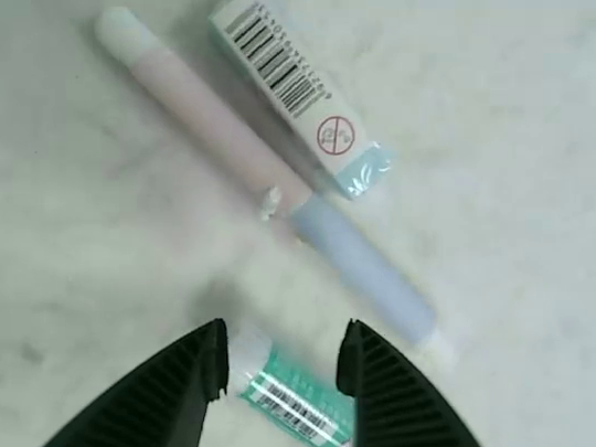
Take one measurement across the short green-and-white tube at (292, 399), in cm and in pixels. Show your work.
Actual size ≈ 1.8 cm
Edges: (276, 423), (310, 374)
Size in pixels = √((310 - 276)² + (423 - 374)²) = 60 px
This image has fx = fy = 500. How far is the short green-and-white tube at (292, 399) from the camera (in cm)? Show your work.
Depth = focal length × actual size / size in pixels = 500 × 1.8 / 60 = 15.0 cm
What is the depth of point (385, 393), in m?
0.10
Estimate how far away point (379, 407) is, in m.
0.10
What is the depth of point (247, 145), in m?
0.14
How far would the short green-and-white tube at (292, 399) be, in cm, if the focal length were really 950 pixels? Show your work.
Depth = focal length × actual size / size in pixels = 950 × 1.8 / 60 = 28.5 cm
